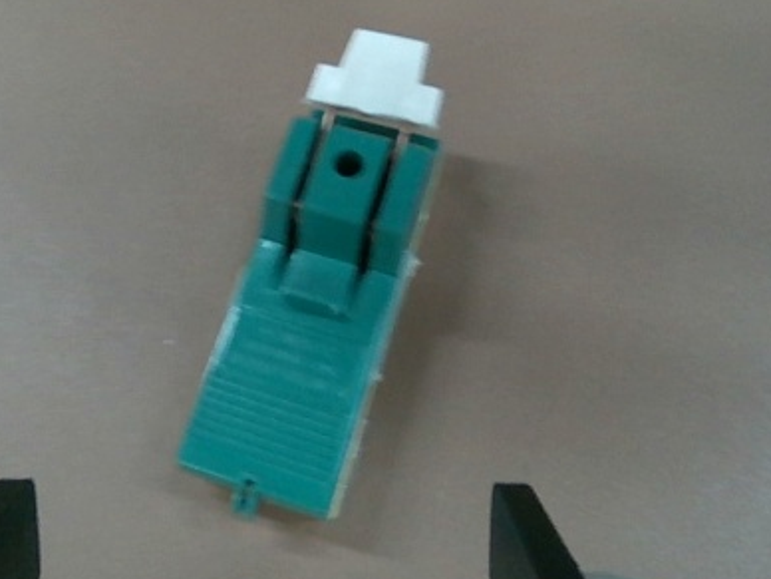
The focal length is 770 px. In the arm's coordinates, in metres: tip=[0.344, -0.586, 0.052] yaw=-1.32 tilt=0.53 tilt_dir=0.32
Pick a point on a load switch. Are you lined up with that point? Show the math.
Load switch: at (316, 327)
Where the gripper would land: (287, 543)
Gap right in the image ≈ 0.011 m
Gap up in the image ≈ 0.054 m
Image right, in the arm's axes = (cos(yaw), sin(yaw)) = (cos(-1.32), sin(-1.32)) = (0.248, -0.969)
Image up, in the arm's axes = (-sin(yaw), cos(yaw)) = (0.969, 0.248)
Move = gap right · image right + gap up · image up = 0.011 · (0.248, -0.969) + 0.054 · (0.969, 0.248) = (0.055, 0.003) m
New position = tip + move = (0.344, -0.586) + (0.055, 0.003) = (0.399, -0.583) m
Length of the move = √(0.055² + 0.003²) = 0.055 m
Lined up (within 0.02 m)? 0.055 ≥ 0.02, so no
